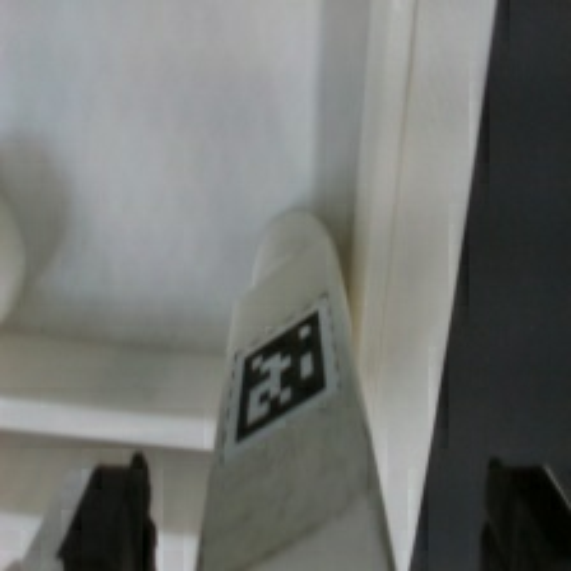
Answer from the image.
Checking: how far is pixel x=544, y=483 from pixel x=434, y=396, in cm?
Straight line: 5.6 cm.
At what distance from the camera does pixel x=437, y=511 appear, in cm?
Depth: 17.8 cm.
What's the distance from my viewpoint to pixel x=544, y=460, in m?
The camera is 0.173 m from pixel x=544, y=460.
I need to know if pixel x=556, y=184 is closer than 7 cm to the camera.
No.
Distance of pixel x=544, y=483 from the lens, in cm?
About 7.6 cm from the camera.
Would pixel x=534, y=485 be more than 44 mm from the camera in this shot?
Yes.
